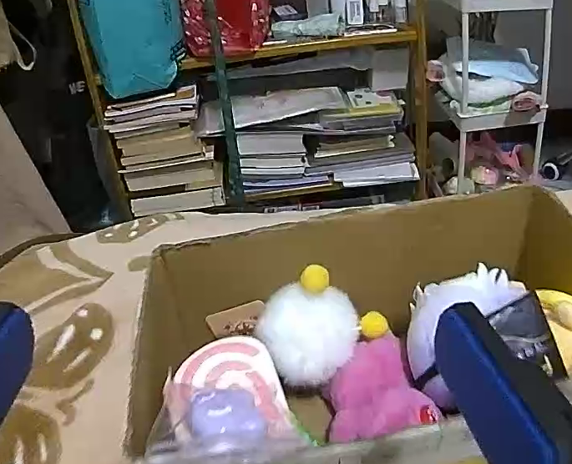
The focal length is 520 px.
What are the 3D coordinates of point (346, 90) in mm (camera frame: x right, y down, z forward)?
(137, -307, 1099)

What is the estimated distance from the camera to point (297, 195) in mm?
1149

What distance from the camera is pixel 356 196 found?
46.66 inches

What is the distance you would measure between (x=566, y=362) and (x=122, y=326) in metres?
0.323

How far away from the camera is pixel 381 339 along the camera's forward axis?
29.8cm

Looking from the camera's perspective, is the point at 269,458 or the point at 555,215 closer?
the point at 269,458

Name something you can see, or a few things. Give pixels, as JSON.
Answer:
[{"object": "white-and-purple plush", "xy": [452, 295]}]

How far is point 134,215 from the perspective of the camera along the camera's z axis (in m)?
1.128

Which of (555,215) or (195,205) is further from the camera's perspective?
(195,205)

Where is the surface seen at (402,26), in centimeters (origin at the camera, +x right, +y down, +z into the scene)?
(24.8, -41.7, 98.8)

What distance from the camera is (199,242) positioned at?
11.44 inches

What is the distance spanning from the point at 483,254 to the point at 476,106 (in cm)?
67.9

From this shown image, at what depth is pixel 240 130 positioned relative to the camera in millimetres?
1066

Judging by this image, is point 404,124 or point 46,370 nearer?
point 46,370

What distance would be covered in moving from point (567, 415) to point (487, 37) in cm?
115.9

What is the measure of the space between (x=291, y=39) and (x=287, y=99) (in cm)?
13.3

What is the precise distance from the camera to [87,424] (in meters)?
0.321

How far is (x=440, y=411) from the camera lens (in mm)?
255
